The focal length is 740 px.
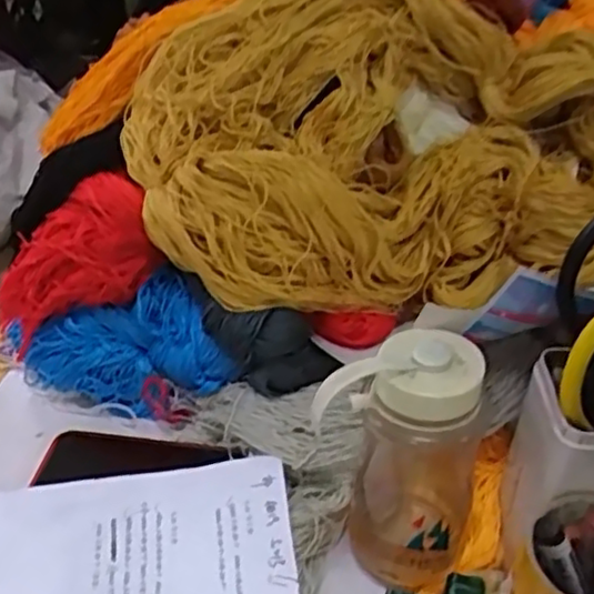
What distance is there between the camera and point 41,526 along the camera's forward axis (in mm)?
529

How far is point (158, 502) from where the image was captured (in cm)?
53.2

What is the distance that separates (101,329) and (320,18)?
30.6 cm

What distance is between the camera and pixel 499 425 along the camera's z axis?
508mm

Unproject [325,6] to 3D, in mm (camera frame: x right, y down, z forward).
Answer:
(21, -227, 611)

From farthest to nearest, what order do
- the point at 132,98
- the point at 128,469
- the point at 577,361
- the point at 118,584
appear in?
the point at 132,98, the point at 128,469, the point at 118,584, the point at 577,361

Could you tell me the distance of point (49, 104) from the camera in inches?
92.21

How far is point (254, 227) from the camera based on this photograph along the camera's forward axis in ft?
1.74

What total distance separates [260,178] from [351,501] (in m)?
0.24

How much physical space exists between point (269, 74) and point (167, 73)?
0.08m

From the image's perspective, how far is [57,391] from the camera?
2.114 feet

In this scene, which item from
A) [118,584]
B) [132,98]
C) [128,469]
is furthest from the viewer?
[132,98]

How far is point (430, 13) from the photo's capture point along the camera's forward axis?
61.6 centimetres

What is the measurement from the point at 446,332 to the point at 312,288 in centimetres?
13.5

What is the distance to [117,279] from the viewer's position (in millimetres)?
592

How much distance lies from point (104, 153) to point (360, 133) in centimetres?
21.9

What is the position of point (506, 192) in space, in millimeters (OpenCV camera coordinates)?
(160, -78, 592)

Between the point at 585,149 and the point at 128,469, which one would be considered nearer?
the point at 128,469

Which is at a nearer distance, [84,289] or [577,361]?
[577,361]

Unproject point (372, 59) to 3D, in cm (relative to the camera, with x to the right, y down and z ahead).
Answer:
(5.6, -18.1, 59.4)

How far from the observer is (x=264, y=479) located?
53.0 centimetres

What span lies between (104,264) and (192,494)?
19.6 centimetres

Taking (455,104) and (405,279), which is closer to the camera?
(405,279)
